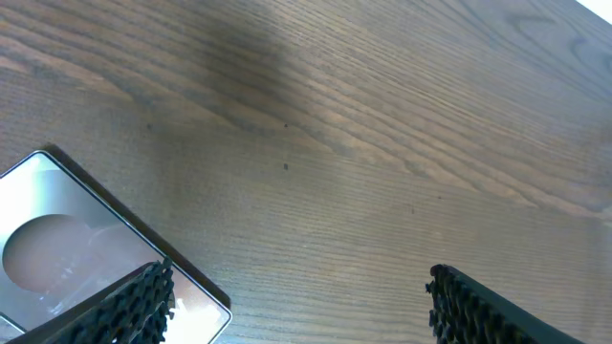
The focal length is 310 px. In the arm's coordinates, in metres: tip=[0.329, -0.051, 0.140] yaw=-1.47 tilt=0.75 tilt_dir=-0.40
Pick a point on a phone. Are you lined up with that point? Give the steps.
Phone: at (73, 247)
Spot straight below the gripper: (224, 252)
Offset right in the picture ≈ -0.092 m
Offset up in the picture ≈ 0.004 m
Picture right, in the arm's axes = (cos(yaw), sin(yaw)) = (cos(-1.47), sin(-1.47)) = (0.101, -0.995)
Picture up, in the arm's axes = (-sin(yaw), cos(yaw)) = (0.995, 0.101)
Move = offset right × picture right + offset up × picture up = -0.092 × (0.101, -0.995) + 0.004 × (0.995, 0.101) = (-0.005, 0.092) m
Target = tip + move = (0.329, -0.051) + (-0.005, 0.092) = (0.324, 0.041) m
Length of the move = √((-0.005)² + 0.092²) = 0.092 m
Lined up (within 0.02 m)? 0.092 ≥ 0.02, so no
